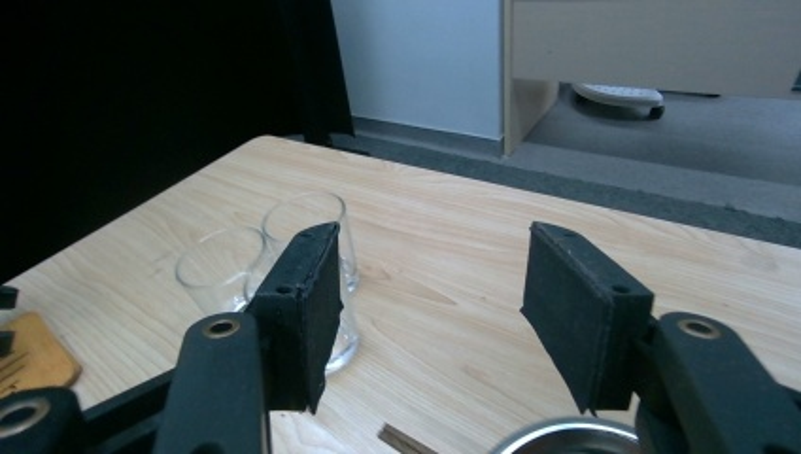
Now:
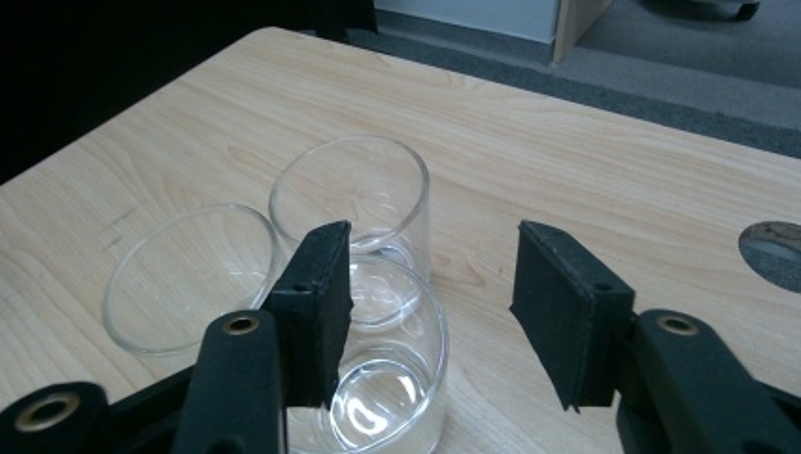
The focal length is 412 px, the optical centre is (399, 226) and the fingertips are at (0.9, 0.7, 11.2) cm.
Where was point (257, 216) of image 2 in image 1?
[254, 231]
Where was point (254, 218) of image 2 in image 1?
[252, 233]
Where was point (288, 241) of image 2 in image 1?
[274, 245]
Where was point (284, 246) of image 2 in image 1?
[271, 250]
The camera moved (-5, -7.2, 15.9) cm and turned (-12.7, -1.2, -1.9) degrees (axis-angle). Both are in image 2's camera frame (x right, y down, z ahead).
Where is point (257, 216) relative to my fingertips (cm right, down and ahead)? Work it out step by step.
Match in image 1: (254, 231)
Lens distortion: small
Corrected for the turn = (254, 231) rotated by (12.7, 1.2, 1.9) degrees = (262, 134)
Shift in y = 134 - 216 = -82 px
Pixels from centre = 134 - 226 = -92 px
Depth = (focal length * move down - pixels from centre * move ahead) / shift = (412 * (-7.2) - (-92) * 15.9) / (-82) = (-2966.4 - (-1462.8)) / (-82) = -1503.6 / (-82) = 18.3 cm
Right of the camera = (x - centre x) * depth / focal length = (257 - 399) * 18.3 / 412 = -6.3 cm
Down from the camera = (y - centre y) * depth / focal length = (216 - 226) * 18.3 / 412 = -0.4 cm
Offset = (right, down, depth) - fingertips = (-6.3, -0.4, 18.3) - (0.9, 0.7, 11.2) = (-7.2, -1.1, 7.1) cm
Between the fingers? no
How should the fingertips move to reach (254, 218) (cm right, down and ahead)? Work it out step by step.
Match in image 1: (252, 233)
Lens distortion: small
Corrected for the turn = (252, 233) rotated by (12.7, 1.2, 1.9) degrees = (260, 136)
Shift in y = 136 - 218 = -82 px
Pixels from centre = 136 - 226 = -90 px
Depth = (focal length * move down - pixels from centre * move ahead) / shift = (412 * (-7.2) - (-90) * 15.9) / (-82) = (-2966.4 - (-1431)) / (-82) = -1535.4 / (-82) = 18.7 cm
Right of the camera = (x - centre x) * depth / focal length = (254 - 399) * 18.7 / 412 = -6.6 cm
Down from the camera = (y - centre y) * depth / focal length = (218 - 226) * 18.7 / 412 = -0.4 cm
Offset = (right, down, depth) - fingertips = (-6.6, -0.4, 18.7) - (0.9, 0.7, 11.2) = (-7.5, -1.1, 7.5) cm
Between the fingers? no
